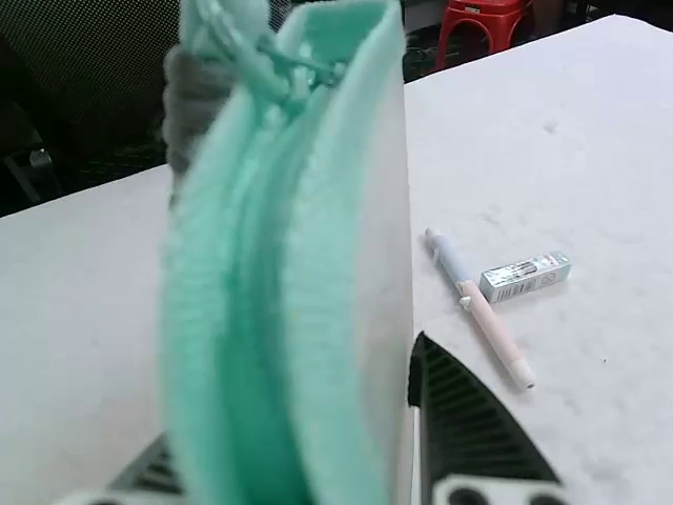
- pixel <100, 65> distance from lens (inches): 24.1
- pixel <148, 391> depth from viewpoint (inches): 11.4
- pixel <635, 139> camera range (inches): 17.1
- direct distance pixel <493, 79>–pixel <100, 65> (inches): 19.3
